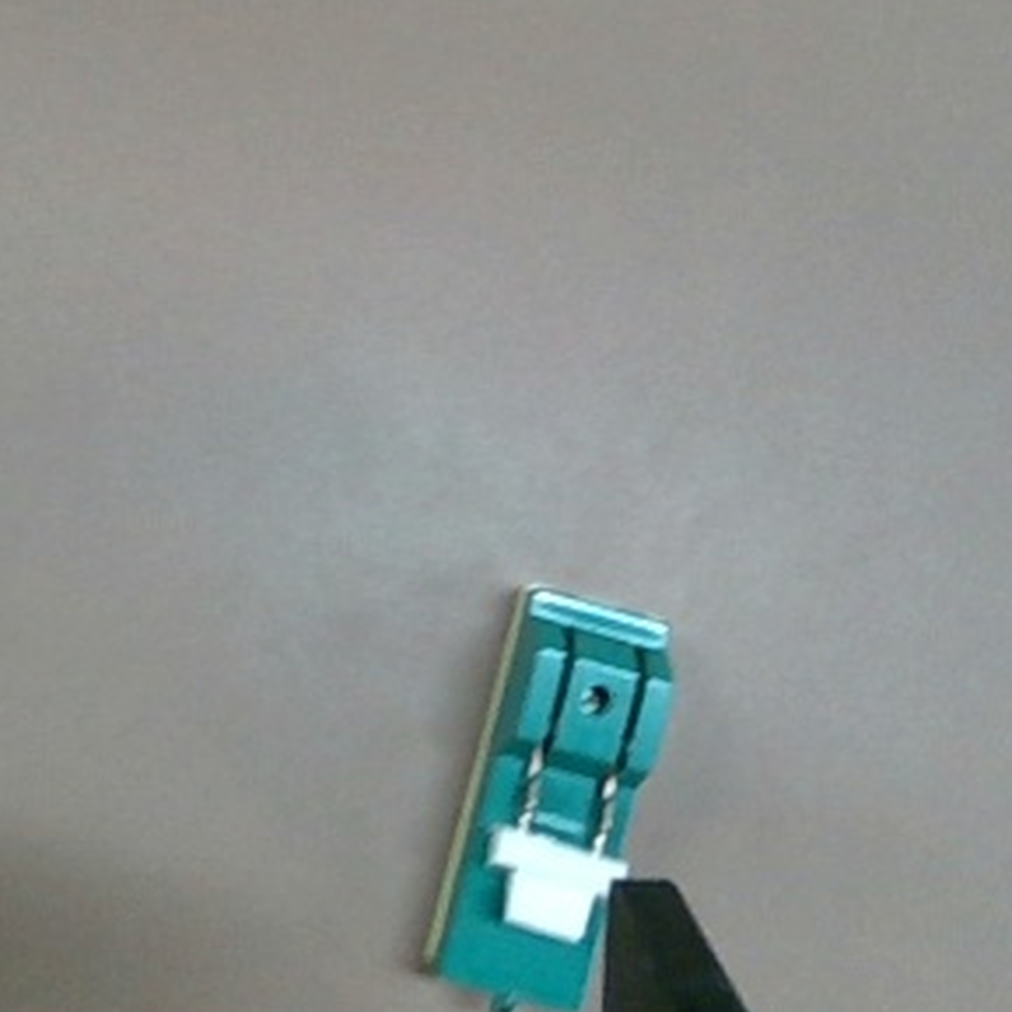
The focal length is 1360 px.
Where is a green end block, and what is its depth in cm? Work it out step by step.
Location: (583, 688)
Endpoints: (471, 788), (623, 828)
Size in the image = √((623 - 471)² + (828 - 788)²) = 157 px
Actual size ≈ 4.5 cm
Depth = focal length · actual size / size in the image = 1360 · 4.5 / 157 = 39.0 cm
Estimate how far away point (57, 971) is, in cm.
41.4
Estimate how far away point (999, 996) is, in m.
0.425
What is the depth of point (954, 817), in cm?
43.1
